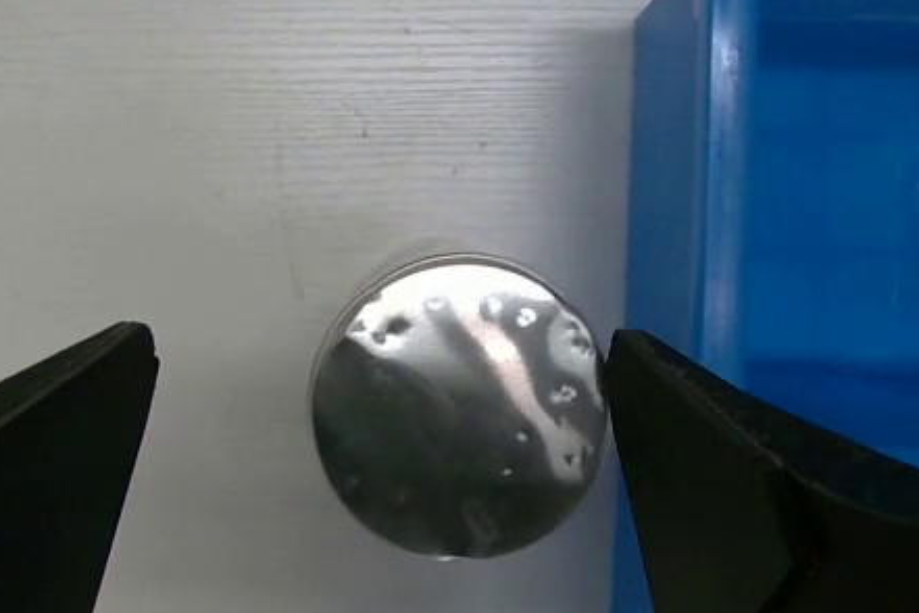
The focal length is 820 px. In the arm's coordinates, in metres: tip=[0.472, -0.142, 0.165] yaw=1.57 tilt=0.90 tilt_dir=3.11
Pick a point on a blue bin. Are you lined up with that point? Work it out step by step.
Blue bin: pixel (872, 17)
Spot straight below the gripper: (376, 344)
Gap right in the image ≈ 0.177 m
Gap up in the image ≈ 0.103 m
Image right, in the arm's axes = (cos(yaw), sin(yaw)) = (cos(1.57), sin(1.57)) = (0.001, 1.000)
Image up, in the arm's axes = (-sin(yaw), cos(yaw)) = (-1.000, 0.001)
Move = gap right × image right + gap up × image up = 0.177 × (0.001, 1.000) + 0.103 × (-1.000, 0.001) = (-0.103, 0.177) m
New position = tip + move = (0.472, -0.142) + (-0.103, 0.177) = (0.369, 0.035) m
Length of the move = √((-0.103)² + 0.177²) = 0.205 m
Lined up (within 0.02 m)? 0.205 ≥ 0.02, so no
